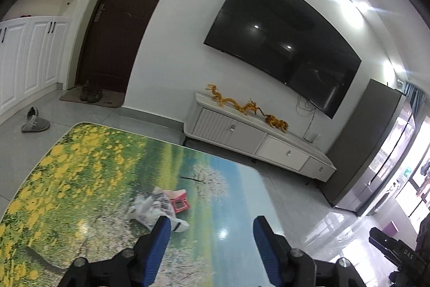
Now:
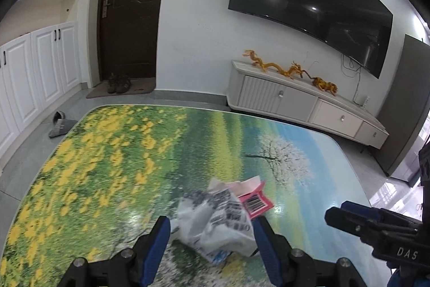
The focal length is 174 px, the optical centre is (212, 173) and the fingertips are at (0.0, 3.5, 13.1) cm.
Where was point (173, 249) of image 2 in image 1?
[130, 224]
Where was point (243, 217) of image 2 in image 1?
[169, 208]
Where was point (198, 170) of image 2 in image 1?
[149, 182]
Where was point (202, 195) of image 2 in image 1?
[149, 194]
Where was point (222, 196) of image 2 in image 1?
[159, 195]
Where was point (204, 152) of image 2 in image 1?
[154, 171]
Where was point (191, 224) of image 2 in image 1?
[141, 208]
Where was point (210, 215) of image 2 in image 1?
[152, 203]
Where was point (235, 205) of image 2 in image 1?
[165, 200]
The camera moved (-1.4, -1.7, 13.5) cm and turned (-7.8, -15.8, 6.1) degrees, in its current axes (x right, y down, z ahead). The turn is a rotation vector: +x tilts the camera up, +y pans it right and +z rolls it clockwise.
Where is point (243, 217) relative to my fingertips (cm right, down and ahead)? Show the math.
In image 1: (169, 208)
Lens distortion: small
Without the rotation = (169, 208) rotated by (7.8, 15.8, -6.1) degrees = (221, 185)
Parallax in y = 185 - 217 = -32 px
Pixels from centre = 185 - 173 = 12 px
Depth = (focal length * move down - pixels from centre * move ahead) / parallax = (174 * (-1.7) - 12 * 13.5) / (-32) = (-295.8 - 162) / (-32) = -457.8 / (-32) = 14.3 cm
Right of the camera = (x - centre x) * depth / focal length = (243 - 212) * 14.3 / 174 = 2.5 cm
Down from the camera = (y - centre y) * depth / focal length = (217 - 173) * 14.3 / 174 = 3.6 cm
From the fingertips = (right, down, depth) - fingertips = (2.5, 3.6, 14.3) - (0.0, 3.5, 13.1) = (2.5, 0.1, 1.2) cm
Between the fingers? maybe
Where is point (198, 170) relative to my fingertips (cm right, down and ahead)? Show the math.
In image 1: (149, 182)
Lens distortion: small
Without the rotation = (149, 182) rotated by (7.8, 15.8, -6.1) degrees = (199, 162)
Parallax in y = 162 - 170 = -8 px, too small to triangulate
Depth by eye ≈ 22.3 cm
Right of the camera = (x - centre x) * depth / focal length = (198 - 212) * 22.3 / 174 = -1.8 cm
Down from the camera = (y - centre y) * depth / focal length = (170 - 173) * 22.3 / 174 = -0.4 cm
From the fingertips = (right, down, depth) - fingertips = (-1.8, -0.4, 22.3) - (0.0, 3.5, 13.1) = (-1.8, -3.9, 9.2) cm
Between the fingers? no
